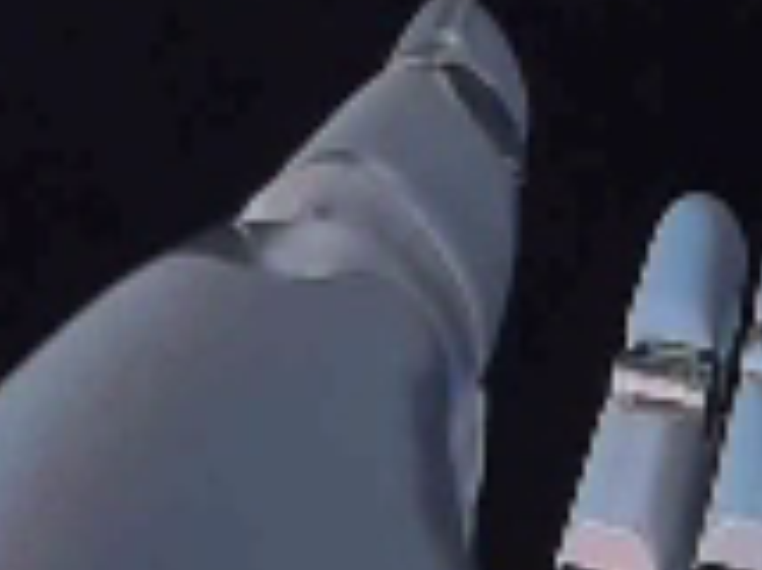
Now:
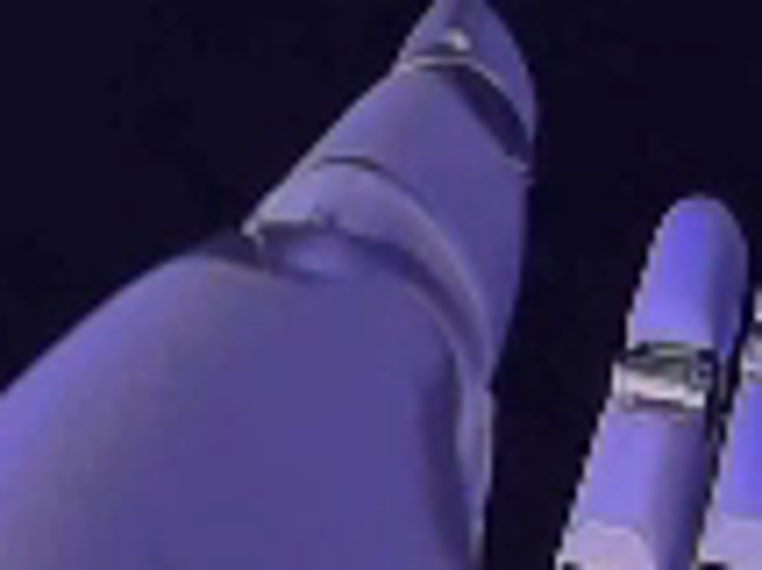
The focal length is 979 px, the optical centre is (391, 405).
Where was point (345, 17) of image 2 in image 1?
out of view
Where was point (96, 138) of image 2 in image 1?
[105, 75]
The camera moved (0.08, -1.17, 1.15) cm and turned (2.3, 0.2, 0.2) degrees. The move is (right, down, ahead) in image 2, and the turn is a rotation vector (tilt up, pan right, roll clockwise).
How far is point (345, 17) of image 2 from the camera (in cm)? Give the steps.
In image 1: out of view, so can't triangulate
Depth ≈ 74.7 cm
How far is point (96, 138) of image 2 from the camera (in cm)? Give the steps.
In image 1: (105, 75)
Lens distortion: too large to triangulate
Depth ≈ 77.8 cm
